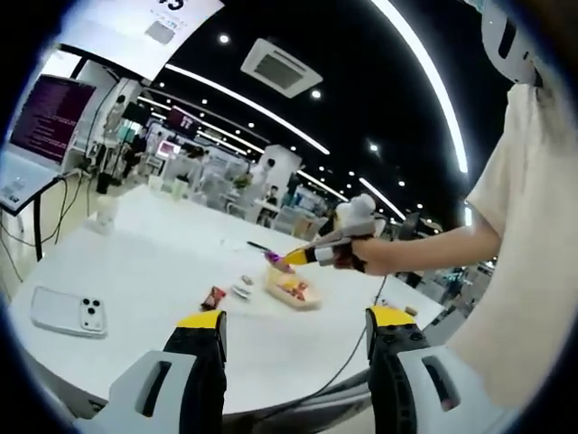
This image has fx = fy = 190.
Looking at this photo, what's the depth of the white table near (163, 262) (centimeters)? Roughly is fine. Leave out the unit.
39

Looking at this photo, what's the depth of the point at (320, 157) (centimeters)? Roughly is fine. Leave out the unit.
525

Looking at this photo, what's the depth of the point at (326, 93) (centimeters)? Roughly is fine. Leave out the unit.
263

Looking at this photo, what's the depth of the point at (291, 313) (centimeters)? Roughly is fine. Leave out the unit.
46

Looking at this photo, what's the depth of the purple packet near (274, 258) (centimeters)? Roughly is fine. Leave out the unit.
37

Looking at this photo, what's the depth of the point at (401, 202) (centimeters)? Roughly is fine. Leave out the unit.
498

